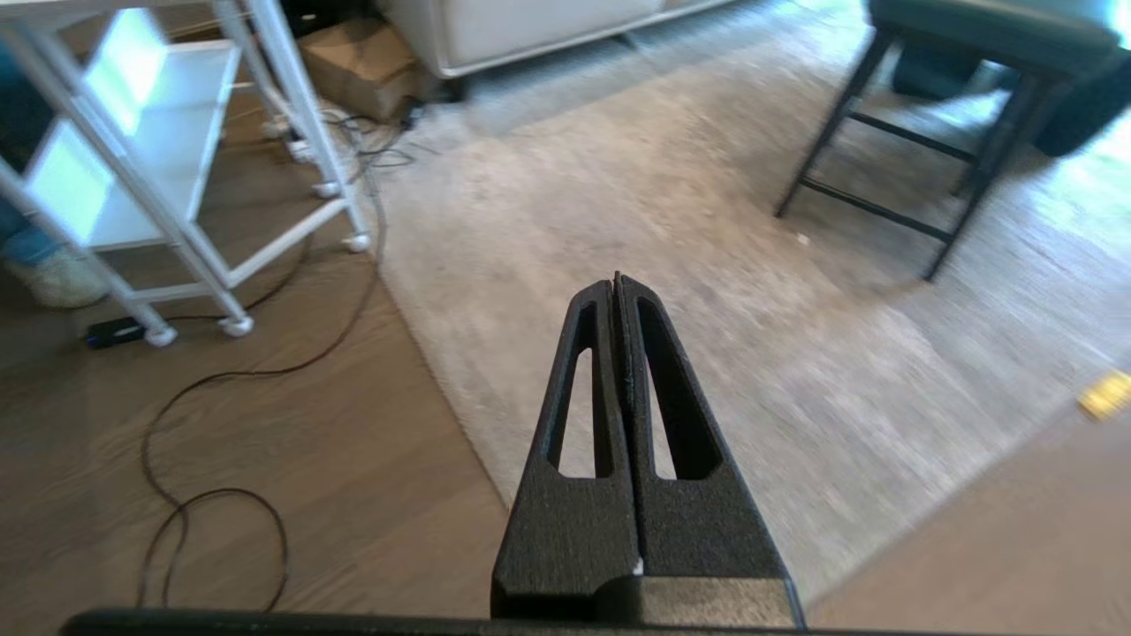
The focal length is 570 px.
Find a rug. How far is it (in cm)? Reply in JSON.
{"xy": [606, 164], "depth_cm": 162.1}
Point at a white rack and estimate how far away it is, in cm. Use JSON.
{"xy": [135, 109], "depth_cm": 126.3}
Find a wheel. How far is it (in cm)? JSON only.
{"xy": [237, 328], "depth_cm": 126.1}
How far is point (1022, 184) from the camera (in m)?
1.58
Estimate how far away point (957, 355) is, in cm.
125.0
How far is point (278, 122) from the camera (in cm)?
159.8
